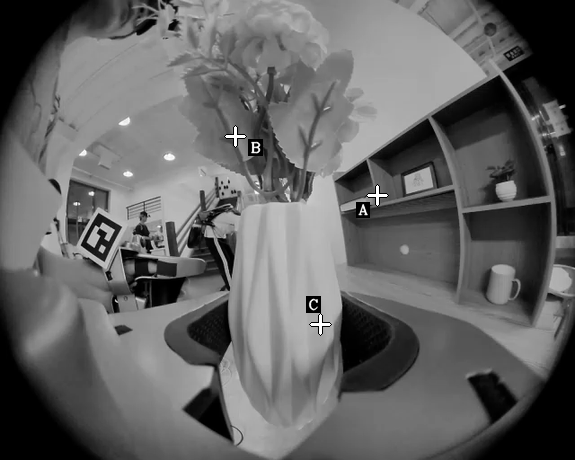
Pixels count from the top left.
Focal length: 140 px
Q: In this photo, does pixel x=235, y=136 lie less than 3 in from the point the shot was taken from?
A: yes
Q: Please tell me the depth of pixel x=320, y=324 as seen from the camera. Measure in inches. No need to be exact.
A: 2
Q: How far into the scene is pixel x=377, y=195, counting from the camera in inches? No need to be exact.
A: 20
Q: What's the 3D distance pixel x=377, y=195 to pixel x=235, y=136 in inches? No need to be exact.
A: 25
